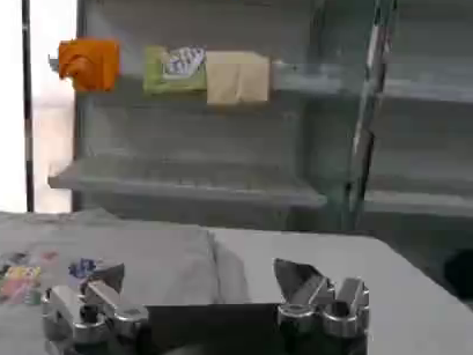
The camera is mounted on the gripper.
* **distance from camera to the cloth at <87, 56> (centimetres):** 113.1
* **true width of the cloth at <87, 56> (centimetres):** 17.8
